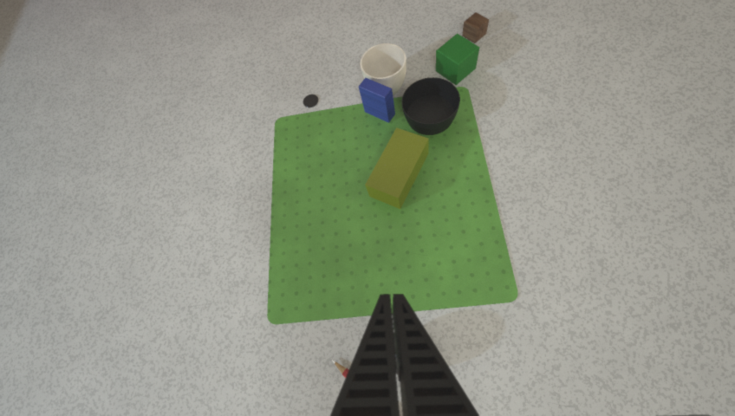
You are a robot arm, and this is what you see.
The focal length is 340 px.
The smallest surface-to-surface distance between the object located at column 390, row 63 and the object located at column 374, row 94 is 0.3 inches.
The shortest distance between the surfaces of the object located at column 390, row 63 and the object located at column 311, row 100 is 3.3 inches.
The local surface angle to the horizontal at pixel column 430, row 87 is 81 degrees.
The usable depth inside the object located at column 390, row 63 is 1.8 inches.
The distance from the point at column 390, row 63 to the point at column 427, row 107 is 3.7 inches.
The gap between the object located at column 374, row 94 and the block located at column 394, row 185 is 1.5 inches.
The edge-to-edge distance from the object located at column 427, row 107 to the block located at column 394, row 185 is 0.8 inches.
